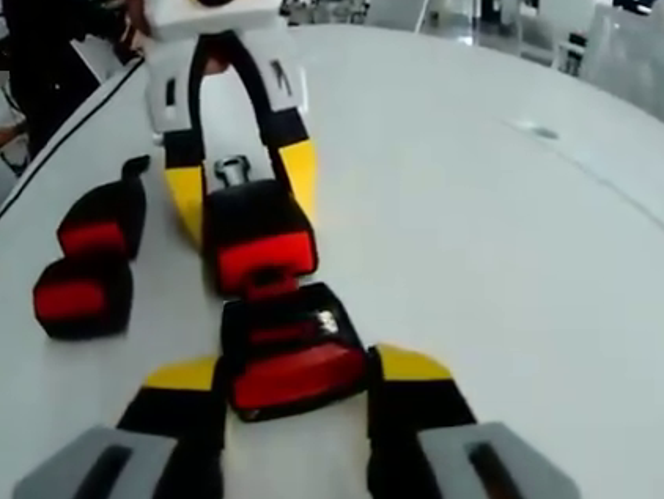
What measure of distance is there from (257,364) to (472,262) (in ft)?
0.426

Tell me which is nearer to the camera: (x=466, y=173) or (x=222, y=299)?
(x=222, y=299)

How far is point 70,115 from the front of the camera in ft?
2.693

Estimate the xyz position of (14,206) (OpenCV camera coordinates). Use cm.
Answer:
(-32.1, -3.1, 22.2)

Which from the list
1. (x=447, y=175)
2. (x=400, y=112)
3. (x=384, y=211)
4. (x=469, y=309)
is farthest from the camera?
(x=400, y=112)

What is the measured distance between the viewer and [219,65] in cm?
17.2

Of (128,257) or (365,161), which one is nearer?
(128,257)

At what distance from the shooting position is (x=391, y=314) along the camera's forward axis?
15.3cm

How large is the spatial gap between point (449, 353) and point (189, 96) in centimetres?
18.3

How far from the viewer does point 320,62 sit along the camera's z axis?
1.931 ft

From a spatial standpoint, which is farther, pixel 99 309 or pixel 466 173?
pixel 466 173

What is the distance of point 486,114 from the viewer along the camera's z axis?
35.9cm

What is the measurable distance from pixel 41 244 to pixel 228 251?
7.00 inches

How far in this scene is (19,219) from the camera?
0.678 ft

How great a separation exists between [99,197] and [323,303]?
0.541ft

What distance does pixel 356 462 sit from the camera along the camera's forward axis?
102 mm

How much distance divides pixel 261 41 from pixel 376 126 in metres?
0.187

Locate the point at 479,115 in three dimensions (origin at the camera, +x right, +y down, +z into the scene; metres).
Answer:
(0.185, -0.155, 0.354)

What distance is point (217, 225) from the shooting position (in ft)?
0.507

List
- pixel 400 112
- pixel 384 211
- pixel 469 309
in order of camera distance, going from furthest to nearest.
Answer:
pixel 400 112, pixel 384 211, pixel 469 309

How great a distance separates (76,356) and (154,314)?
0.162ft

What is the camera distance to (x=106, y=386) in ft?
0.377

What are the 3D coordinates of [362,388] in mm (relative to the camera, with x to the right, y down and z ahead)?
(12, 49, 111)
